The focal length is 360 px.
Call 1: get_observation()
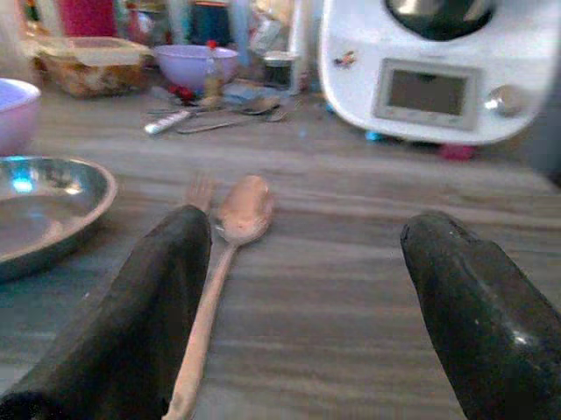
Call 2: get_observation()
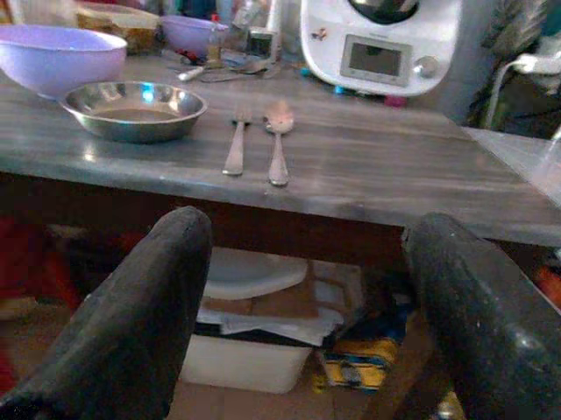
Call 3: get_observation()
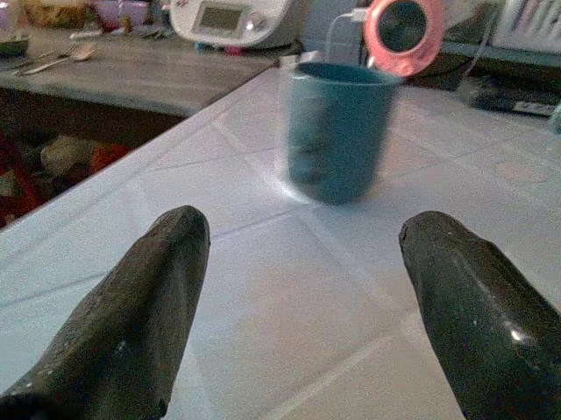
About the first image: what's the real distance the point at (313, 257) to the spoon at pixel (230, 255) Around 5.5 cm.
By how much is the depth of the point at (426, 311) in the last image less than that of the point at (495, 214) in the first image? 22.6 cm.
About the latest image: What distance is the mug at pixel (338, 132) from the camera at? Around 21.1 cm.
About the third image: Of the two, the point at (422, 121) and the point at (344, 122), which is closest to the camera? The point at (344, 122).
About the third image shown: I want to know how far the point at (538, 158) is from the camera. Around 35.1 cm.
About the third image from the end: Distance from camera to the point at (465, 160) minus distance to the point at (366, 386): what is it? Around 25.9 cm.
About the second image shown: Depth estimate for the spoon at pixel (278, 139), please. Around 38.9 cm.
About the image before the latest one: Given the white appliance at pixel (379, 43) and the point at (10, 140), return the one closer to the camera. The point at (10, 140).
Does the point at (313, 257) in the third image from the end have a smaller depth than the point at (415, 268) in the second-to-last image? No.
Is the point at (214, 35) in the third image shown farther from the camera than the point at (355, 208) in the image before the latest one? Yes.
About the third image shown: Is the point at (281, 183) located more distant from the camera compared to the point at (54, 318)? Yes.
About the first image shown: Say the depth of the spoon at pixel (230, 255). Around 23.1 cm.
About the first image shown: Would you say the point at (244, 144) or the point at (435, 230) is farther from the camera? The point at (244, 144).
